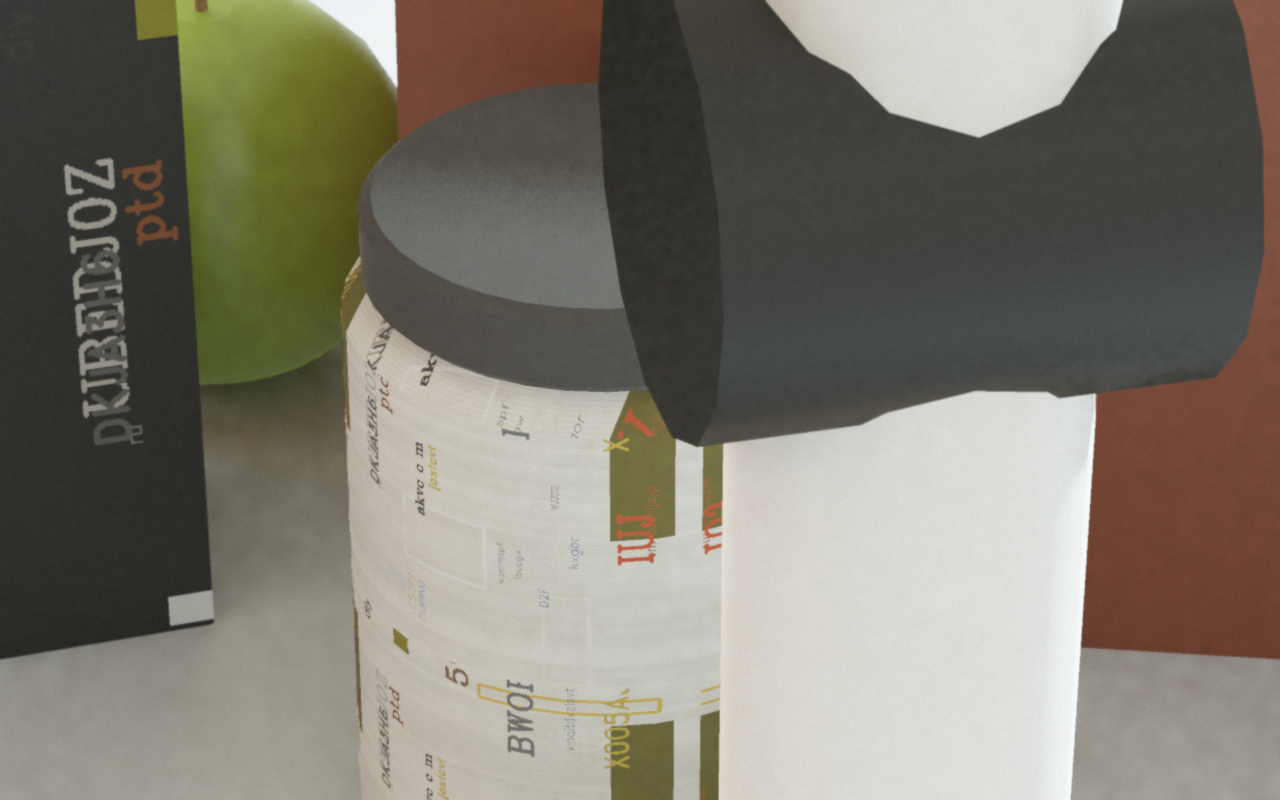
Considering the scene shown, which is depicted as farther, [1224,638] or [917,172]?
[1224,638]

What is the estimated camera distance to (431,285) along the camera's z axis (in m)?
0.67

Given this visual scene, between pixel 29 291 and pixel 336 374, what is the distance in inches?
5.20

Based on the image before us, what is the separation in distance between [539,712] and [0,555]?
0.438 ft

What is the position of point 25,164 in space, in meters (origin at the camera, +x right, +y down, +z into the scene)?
(-0.105, -0.040, 0.747)

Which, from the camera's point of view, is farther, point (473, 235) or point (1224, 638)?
point (1224, 638)

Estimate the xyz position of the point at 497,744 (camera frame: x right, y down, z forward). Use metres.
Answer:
(-0.023, 0.056, 0.706)

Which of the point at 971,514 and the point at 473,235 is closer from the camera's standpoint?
the point at 971,514

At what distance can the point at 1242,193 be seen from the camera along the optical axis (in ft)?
1.73

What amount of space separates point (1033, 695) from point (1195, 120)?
0.09m

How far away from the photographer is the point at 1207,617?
0.80 metres

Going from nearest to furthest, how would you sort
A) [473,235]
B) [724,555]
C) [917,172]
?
[917,172] → [724,555] → [473,235]

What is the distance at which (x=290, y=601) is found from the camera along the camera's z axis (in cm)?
81.5

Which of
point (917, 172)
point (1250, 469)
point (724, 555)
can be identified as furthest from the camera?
point (1250, 469)

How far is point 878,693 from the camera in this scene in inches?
22.16

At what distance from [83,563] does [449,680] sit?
114 millimetres

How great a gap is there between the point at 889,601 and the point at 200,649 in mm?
271

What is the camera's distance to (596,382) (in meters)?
0.67

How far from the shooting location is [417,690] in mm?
711

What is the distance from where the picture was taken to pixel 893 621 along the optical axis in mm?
557

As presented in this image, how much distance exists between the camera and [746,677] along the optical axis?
22.69 inches

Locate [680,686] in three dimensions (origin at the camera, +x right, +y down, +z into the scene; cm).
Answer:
(0.6, 4.6, 69.7)

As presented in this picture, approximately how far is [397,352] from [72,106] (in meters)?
0.09
